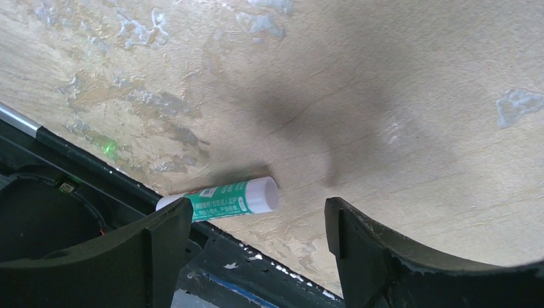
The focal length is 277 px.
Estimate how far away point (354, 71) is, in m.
0.114
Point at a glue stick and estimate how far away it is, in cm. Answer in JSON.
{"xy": [225, 200], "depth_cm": 15.8}
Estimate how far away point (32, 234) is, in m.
0.153
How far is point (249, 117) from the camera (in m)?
0.138
